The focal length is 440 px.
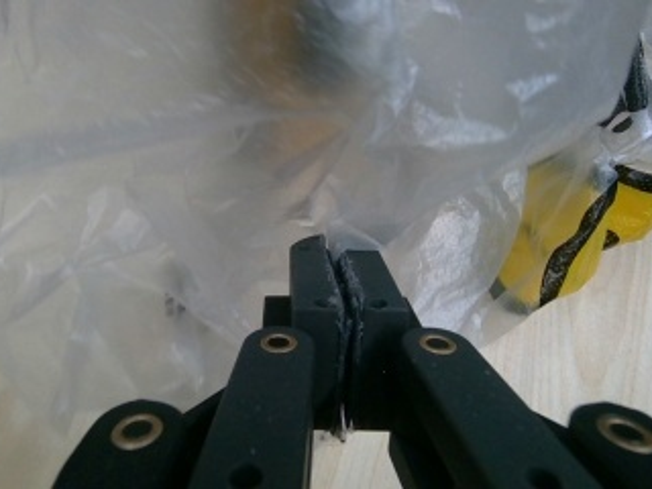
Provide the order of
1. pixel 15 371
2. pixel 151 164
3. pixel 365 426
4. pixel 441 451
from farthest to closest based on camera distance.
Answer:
pixel 151 164 → pixel 15 371 → pixel 365 426 → pixel 441 451

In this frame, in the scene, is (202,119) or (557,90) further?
(202,119)

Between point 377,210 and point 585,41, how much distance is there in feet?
0.321

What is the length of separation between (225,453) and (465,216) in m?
0.112

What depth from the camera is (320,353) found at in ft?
0.258

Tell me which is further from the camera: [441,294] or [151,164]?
[151,164]

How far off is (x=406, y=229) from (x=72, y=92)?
16.2 centimetres

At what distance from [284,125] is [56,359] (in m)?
0.117

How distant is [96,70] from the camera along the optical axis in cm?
19.1

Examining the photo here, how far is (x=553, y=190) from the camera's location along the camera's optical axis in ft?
0.491

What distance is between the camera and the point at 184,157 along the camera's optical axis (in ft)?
0.592

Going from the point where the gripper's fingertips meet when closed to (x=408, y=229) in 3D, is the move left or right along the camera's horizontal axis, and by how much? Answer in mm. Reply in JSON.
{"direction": "right", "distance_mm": 23}

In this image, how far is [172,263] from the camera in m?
0.165

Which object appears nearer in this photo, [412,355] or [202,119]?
[412,355]

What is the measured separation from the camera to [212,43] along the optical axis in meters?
0.185

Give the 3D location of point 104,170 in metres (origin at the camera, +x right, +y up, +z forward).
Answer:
(-0.093, 0.031, 0.179)

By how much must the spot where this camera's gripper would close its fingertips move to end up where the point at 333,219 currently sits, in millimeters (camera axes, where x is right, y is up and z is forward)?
(1, 15, 24)

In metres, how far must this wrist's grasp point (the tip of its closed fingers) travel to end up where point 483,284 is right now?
0.061

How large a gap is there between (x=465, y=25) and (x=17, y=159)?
0.186 meters

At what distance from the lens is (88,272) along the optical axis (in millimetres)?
163

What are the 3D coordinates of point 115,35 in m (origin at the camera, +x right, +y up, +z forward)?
(-0.096, 0.095, 0.193)

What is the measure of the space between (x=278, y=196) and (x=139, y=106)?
0.267ft

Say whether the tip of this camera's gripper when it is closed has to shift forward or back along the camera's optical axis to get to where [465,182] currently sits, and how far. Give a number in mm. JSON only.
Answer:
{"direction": "forward", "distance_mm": 29}

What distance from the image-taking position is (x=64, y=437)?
132 mm

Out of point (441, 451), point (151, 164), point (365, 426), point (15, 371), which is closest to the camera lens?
point (441, 451)

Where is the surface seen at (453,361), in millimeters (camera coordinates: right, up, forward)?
(19, -18, 68)

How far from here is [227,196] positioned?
16.8 cm
